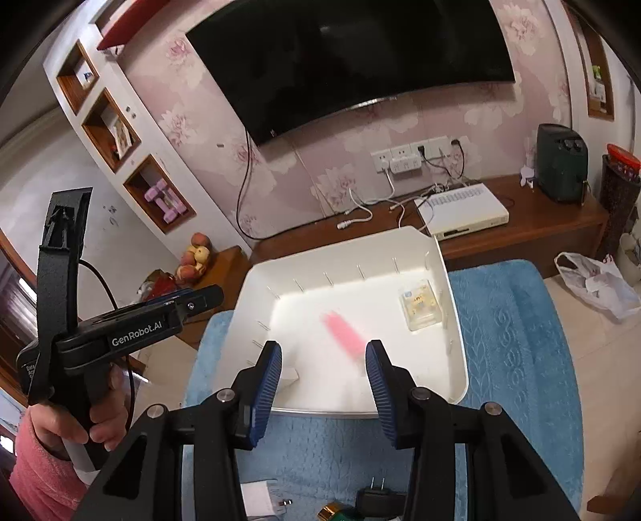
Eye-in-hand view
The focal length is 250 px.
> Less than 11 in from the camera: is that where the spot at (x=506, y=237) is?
No
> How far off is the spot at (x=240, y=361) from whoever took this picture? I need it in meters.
0.351 m
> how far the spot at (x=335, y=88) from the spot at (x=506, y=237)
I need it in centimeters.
76.1 cm
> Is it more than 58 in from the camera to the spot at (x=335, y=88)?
No
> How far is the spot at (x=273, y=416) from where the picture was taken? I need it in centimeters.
32.2 cm
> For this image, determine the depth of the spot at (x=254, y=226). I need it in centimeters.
119.6 cm
